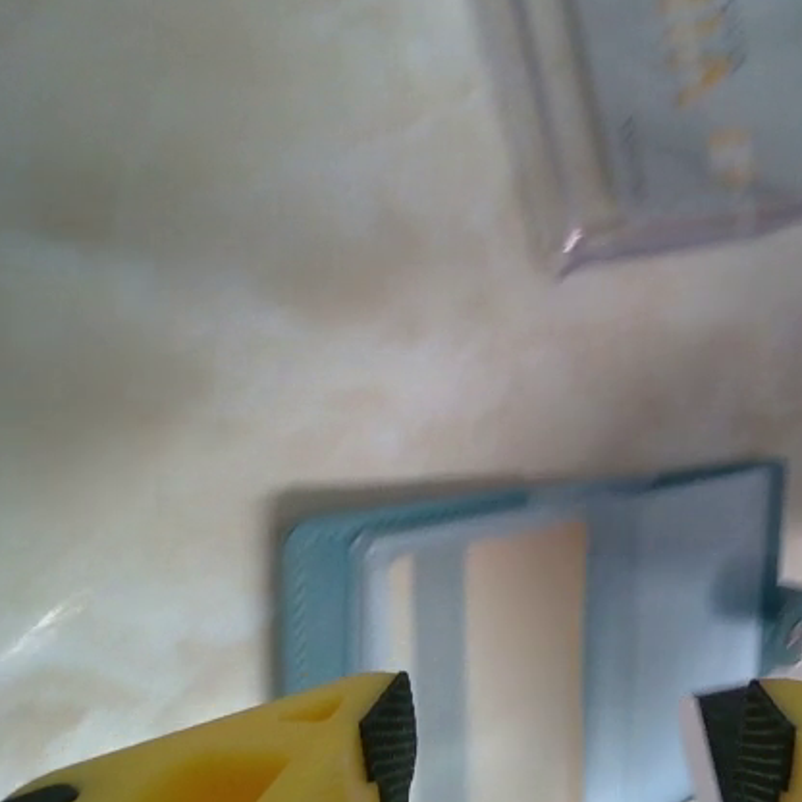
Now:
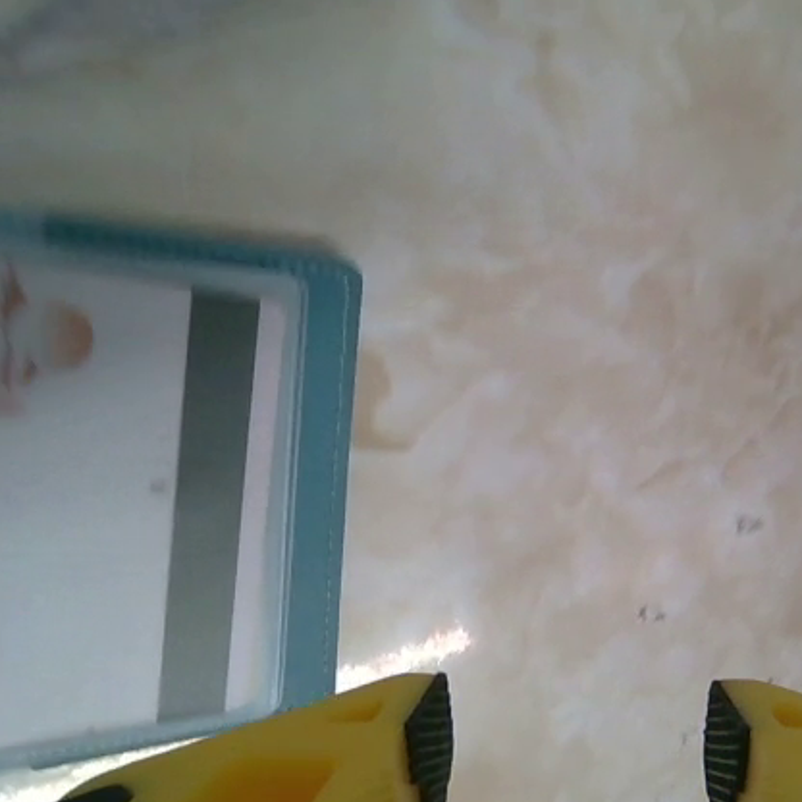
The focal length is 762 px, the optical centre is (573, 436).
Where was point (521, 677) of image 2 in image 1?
hidden
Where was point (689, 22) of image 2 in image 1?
out of view
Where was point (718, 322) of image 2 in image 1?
out of view
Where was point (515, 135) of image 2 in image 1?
out of view
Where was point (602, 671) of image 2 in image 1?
hidden
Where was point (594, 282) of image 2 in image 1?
out of view
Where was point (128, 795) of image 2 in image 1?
on the gripper
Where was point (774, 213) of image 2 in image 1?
out of view
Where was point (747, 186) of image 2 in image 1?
out of view
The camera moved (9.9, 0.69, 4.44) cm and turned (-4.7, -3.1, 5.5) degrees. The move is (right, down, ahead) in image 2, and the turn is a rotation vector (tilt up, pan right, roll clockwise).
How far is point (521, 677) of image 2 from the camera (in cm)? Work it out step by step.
Same point in image 1: hidden, so can't triangulate
Depth by eye: about 21.9 cm
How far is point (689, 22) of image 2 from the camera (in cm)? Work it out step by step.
Same point in image 1: out of view, so can't triangulate
Depth by eye: about 22.6 cm
